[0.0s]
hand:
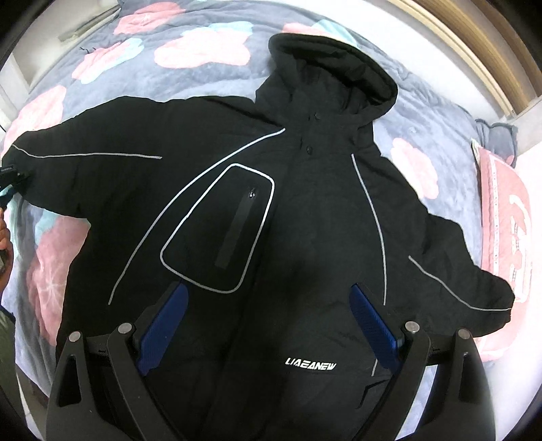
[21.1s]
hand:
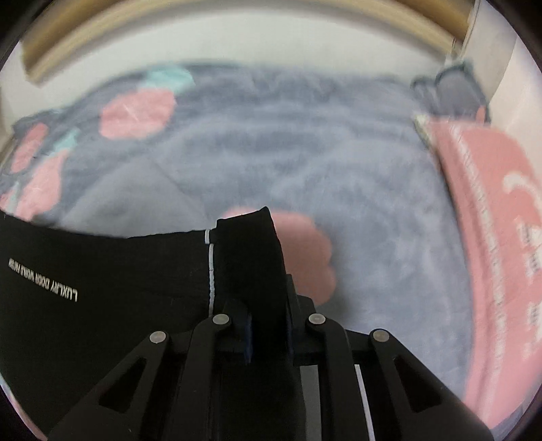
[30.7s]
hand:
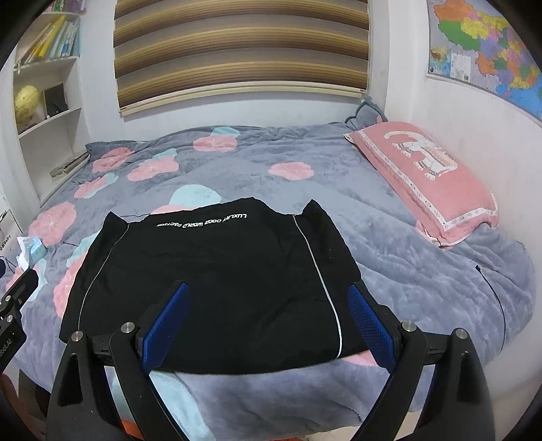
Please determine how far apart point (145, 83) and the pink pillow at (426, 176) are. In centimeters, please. 118.7cm.
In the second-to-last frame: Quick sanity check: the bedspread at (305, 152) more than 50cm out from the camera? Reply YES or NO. NO.
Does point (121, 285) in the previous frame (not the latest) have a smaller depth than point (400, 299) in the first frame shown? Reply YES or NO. YES.
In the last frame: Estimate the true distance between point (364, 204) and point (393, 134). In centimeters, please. 43.2cm.
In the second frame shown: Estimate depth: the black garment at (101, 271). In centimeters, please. 18.3cm.
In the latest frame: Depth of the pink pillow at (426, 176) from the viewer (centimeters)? 48.8cm.
